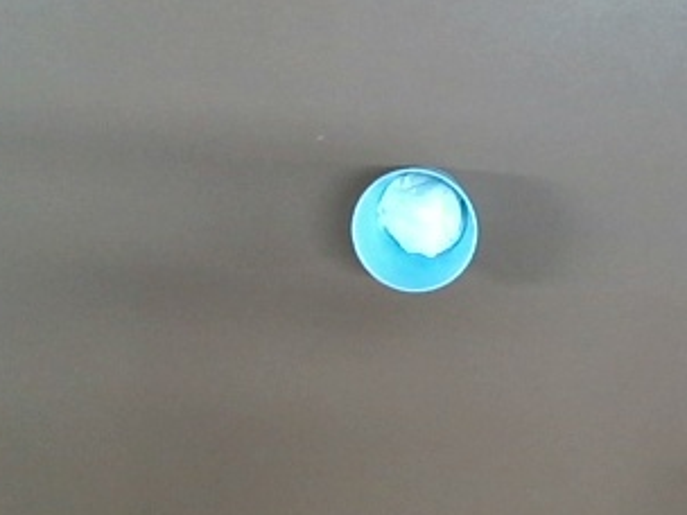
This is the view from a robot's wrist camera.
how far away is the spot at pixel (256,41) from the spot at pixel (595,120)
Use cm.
23.4 centimetres.

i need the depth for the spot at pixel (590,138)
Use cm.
57.4 centimetres.

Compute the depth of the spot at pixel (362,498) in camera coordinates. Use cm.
67.4 centimetres.

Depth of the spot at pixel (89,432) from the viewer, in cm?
70.0 centimetres.

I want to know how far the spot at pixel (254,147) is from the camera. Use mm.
619 millimetres.

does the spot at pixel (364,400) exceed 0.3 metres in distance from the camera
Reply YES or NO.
YES.

